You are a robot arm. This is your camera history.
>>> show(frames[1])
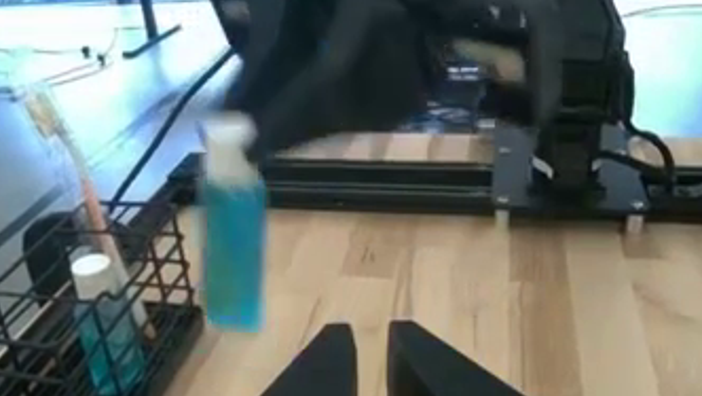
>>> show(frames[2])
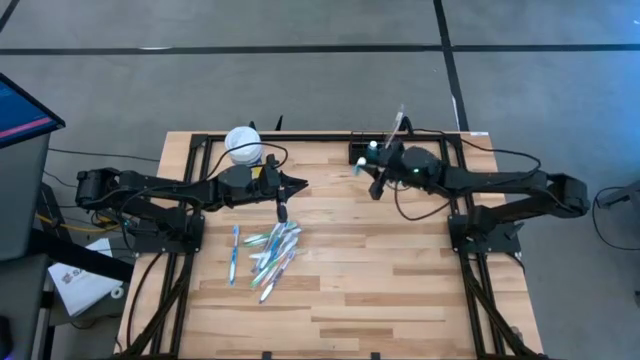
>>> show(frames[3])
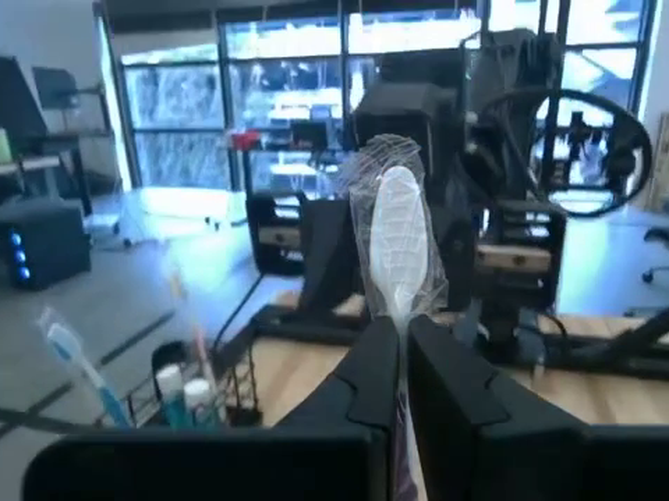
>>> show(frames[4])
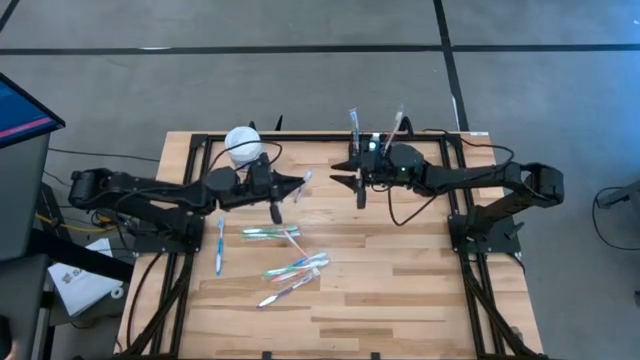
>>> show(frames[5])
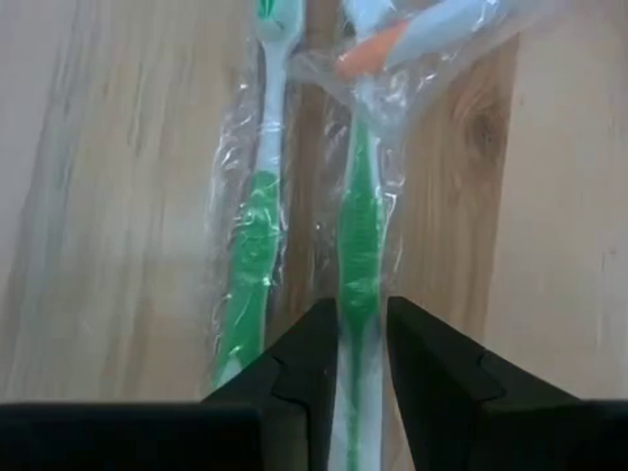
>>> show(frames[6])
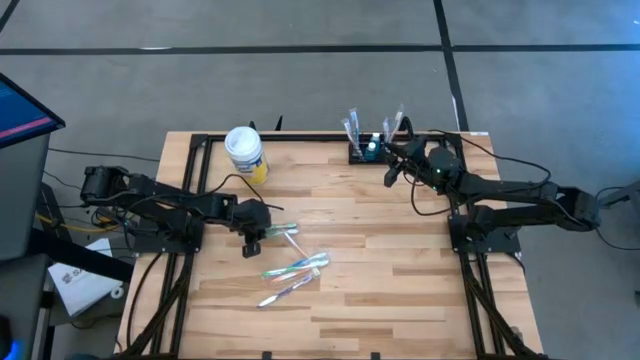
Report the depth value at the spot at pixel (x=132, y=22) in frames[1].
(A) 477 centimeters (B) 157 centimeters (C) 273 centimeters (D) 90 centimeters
A

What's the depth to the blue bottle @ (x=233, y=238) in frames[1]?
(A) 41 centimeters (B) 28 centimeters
B

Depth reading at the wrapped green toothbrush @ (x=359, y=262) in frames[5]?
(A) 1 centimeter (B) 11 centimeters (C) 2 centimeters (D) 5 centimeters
B

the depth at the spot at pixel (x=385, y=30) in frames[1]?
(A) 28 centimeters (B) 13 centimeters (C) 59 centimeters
A

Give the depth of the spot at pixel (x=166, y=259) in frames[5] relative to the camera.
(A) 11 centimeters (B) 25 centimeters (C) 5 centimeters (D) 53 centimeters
A

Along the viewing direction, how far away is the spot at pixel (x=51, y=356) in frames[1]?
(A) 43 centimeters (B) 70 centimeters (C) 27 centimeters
A

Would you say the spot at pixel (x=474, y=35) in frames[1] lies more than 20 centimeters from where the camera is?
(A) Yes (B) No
A

